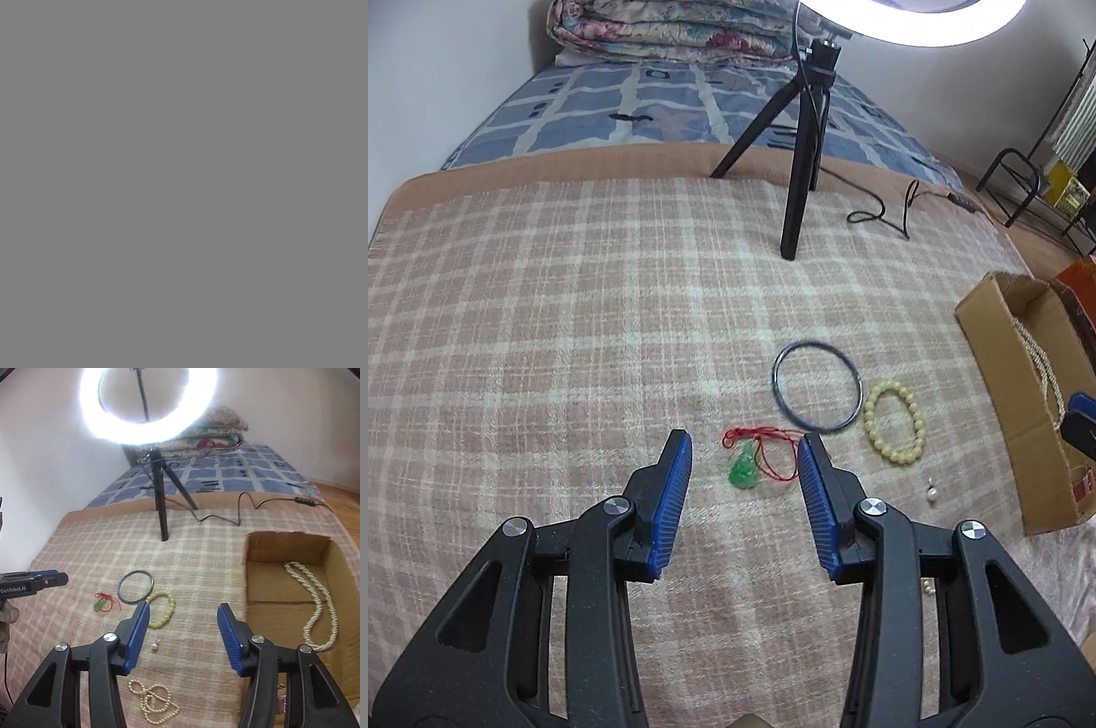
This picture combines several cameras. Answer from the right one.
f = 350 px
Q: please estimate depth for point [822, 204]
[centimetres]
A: ~35.1 cm
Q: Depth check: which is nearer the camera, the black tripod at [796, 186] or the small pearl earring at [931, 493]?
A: The small pearl earring
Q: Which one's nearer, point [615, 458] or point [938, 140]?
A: Point [615, 458]
